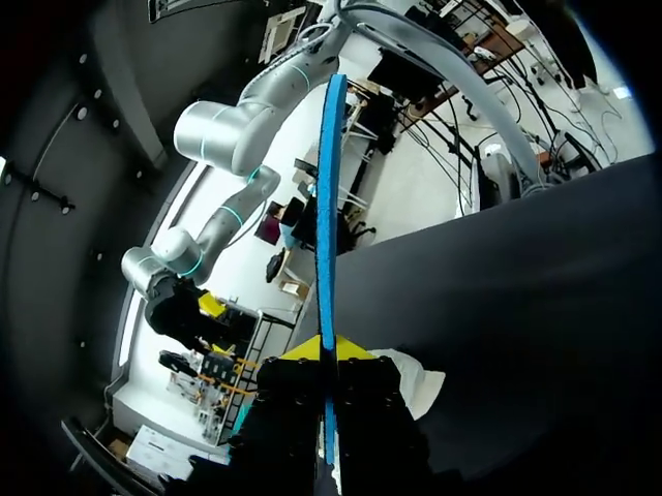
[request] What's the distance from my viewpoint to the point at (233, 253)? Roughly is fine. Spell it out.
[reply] Two thousand nine hundred sixty-three millimetres
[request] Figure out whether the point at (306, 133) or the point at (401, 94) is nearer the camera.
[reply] The point at (401, 94)
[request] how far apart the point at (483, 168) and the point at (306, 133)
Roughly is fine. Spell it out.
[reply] Three thousand five hundred millimetres
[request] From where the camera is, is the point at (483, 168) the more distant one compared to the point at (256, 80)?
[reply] Yes
